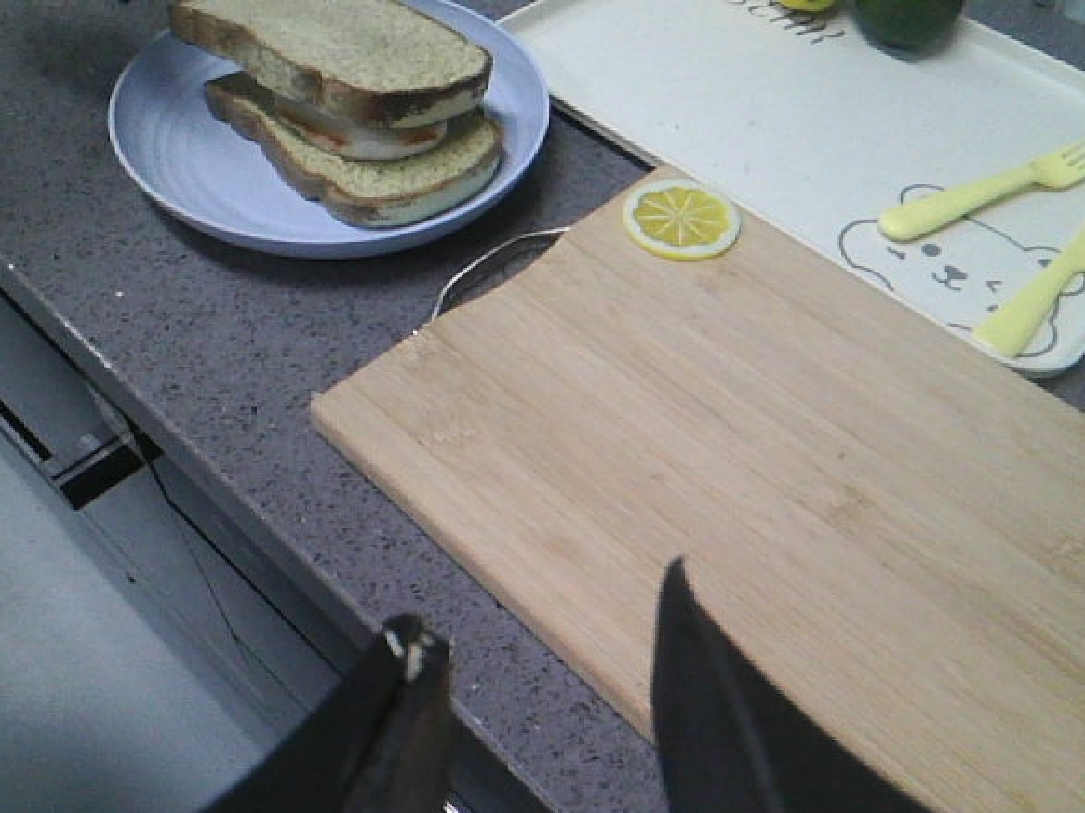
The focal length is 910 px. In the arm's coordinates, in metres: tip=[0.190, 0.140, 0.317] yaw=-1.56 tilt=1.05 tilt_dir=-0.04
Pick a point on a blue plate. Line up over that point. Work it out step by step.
Blue plate: at (185, 157)
Going straight down, the gripper lands: below the image
Gap right in the image ~ -0.170 m
Gap up in the image ~ 0.369 m
Image right, in the arm's axes = (cos(yaw), sin(yaw)) = (cos(-1.56), sin(-1.56)) = (0.011, -1.000)
Image up, in the arm's axes = (-sin(yaw), cos(yaw)) = (1.000, 0.011)
Move = gap right * image right + gap up * image up = -0.170 * (0.011, -1.000) + 0.369 * (1.000, 0.011) = (0.367, 0.174) m
Target = tip + move = (0.190, 0.140) + (0.367, 0.174) = (0.557, 0.314) m
Distance to move = sqrt(0.367**2 + 0.174**2) = 0.406 m
Lined up before the move (within 0.02 m)? 0.406 >= 0.02, so no
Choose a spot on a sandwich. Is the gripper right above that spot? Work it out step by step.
Sandwich: at (358, 93)
Going straight down, the gripper lands: below the image
Gap right in the image ~ -0.071 m
Gap up in the image ~ 0.338 m
Image right, in the arm's axes = (cos(yaw), sin(yaw)) = (cos(-1.56), sin(-1.56)) = (0.011, -1.000)
Image up, in the arm's axes = (-sin(yaw), cos(yaw)) = (1.000, 0.011)
Move = gap right * image right + gap up * image up = -0.071 * (0.011, -1.000) + 0.338 * (1.000, 0.011) = (0.337, 0.075) m
Target = tip + move = (0.190, 0.140) + (0.337, 0.075) = (0.527, 0.215) m
Distance to move = sqrt(0.337**2 + 0.075**2) = 0.345 m
Lined up (within 0.02 m)? 0.345 >= 0.02, so no
